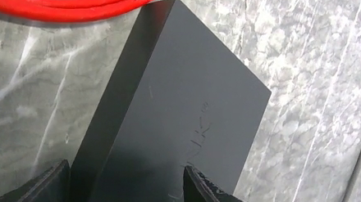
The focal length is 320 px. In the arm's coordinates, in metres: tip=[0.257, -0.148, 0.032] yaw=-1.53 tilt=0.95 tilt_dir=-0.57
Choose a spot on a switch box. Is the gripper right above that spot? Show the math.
Switch box: at (181, 108)
Where the gripper would land: (126, 171)
Error right in the picture ≈ 0.030 m
Error up in the picture ≈ 0.029 m
Picture right, in the arm's axes = (cos(yaw), sin(yaw)) = (cos(-1.53), sin(-1.53)) = (0.041, -0.999)
Picture up, in the arm's axes = (-sin(yaw), cos(yaw)) = (0.999, 0.041)
Move = error right × picture right + error up × picture up = 0.030 × (0.041, -0.999) + 0.029 × (0.999, 0.041) = (0.030, -0.029) m
New position = tip + move = (0.257, -0.148) + (0.030, -0.029) = (0.287, -0.177) m
Distance to move = √(0.030² + (-0.029)²) = 0.042 m
Lined up (within 0.02 m)? 0.042 ≥ 0.02, so no
